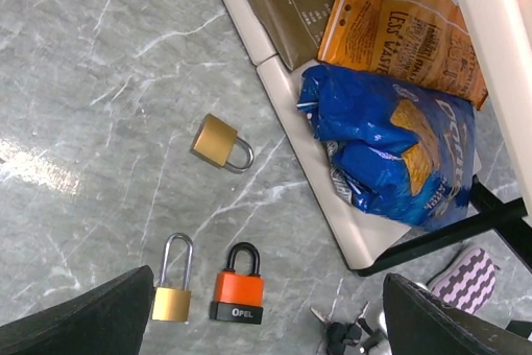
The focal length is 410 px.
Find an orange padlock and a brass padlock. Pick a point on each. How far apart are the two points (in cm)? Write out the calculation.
Orange padlock: at (239, 292), depth ≈ 35.7 cm
Brass padlock: at (172, 301), depth ≈ 33.5 cm
Offset in the image plane ≈ 5.3 cm
Depth offset = 35.7 − 33.5 = 2.2 cm
Distance = √(offset in the image plane² + depth offset²) = √(5.3² + 2.2²) = 5.7 cm
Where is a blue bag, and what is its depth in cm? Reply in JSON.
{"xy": [396, 138], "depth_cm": 32.5}
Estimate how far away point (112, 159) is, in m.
0.323
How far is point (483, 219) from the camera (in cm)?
41.1
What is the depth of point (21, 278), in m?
0.290
